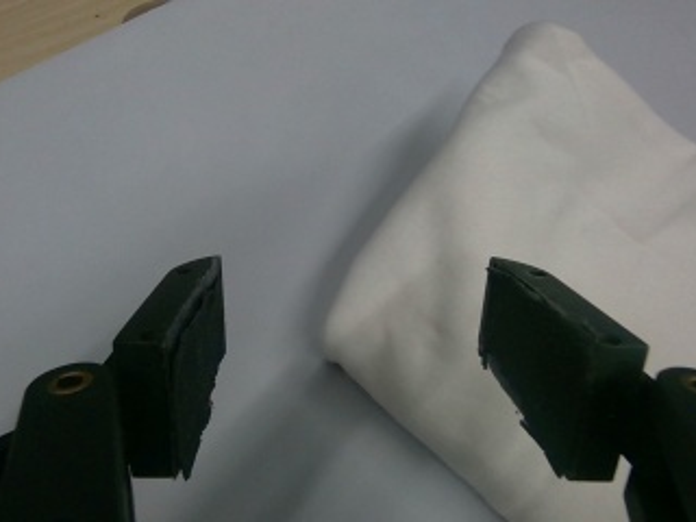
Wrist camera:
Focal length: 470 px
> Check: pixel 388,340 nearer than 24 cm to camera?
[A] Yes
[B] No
A
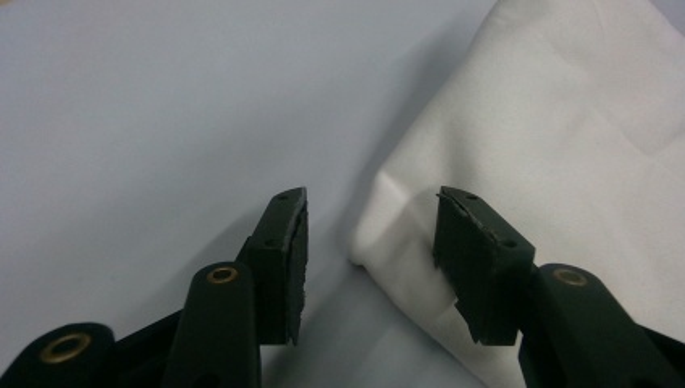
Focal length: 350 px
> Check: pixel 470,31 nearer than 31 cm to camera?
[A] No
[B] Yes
B
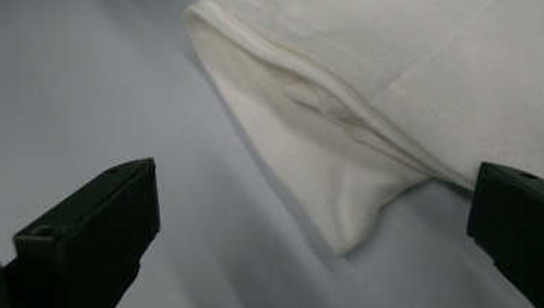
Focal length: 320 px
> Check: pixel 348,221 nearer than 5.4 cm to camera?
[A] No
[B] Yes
A
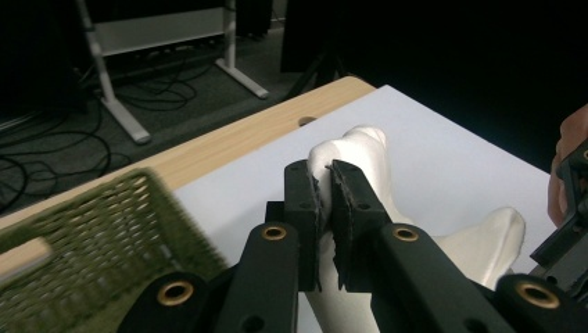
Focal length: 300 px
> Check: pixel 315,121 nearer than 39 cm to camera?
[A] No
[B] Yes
A
